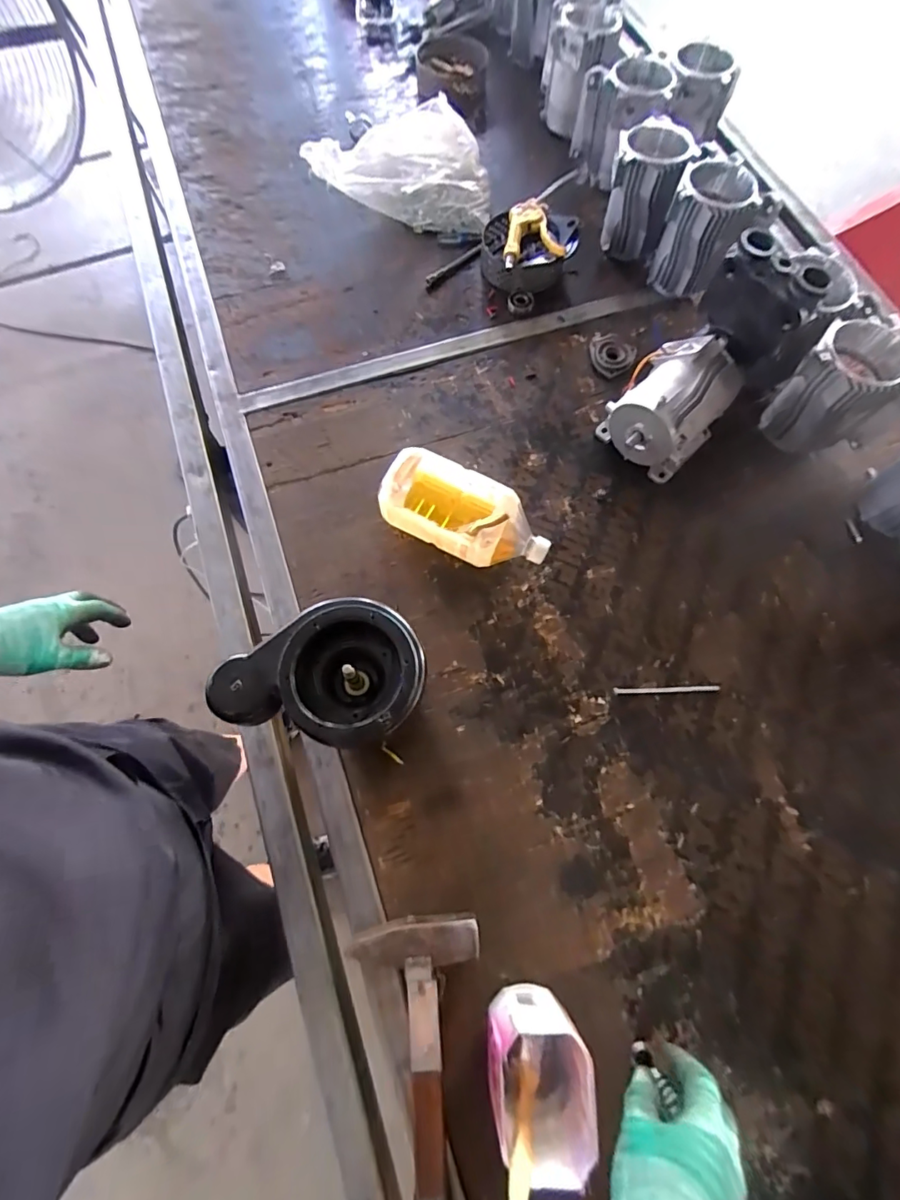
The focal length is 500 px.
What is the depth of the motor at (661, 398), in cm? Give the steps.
Endpoints: (722, 337), (624, 460)
Actual span ≈ 20.5 cm
Span in the image = √((722 − 624)² + (460 − 337)²) = 157 px
Depth = focal length × actual span / span in the image = 500 × 20.5 / 157 = 65.3 cm
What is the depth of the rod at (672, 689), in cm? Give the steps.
Endpoints: (612, 692), (720, 689)
Actual span ≈ 12.6 cm
Span in the image = √((720 − 612)² + (692 − 689)²) = 108 px
Depth = focal length × actual span / span in the image = 500 × 12.6 / 108 = 58.3 cm
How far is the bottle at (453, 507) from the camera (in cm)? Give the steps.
Endpoints: (384, 475), (548, 554)
Actual span ≈ 22.3 cm
Span in the image = √((548 − 384)² + (554 − 475)²) = 182 px
Depth = focal length × actual span / span in the image = 500 × 22.3 / 182 = 61.3 cm
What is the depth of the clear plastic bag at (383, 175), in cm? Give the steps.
Endpoints: (301, 158), (481, 159)
Actual span ≈ 28.9 cm
Span in the image = √((481 − 301)² + (159 − 158)²) = 180 px
Depth = focal length × actual span / span in the image = 500 × 28.9 / 180 = 80.3 cm
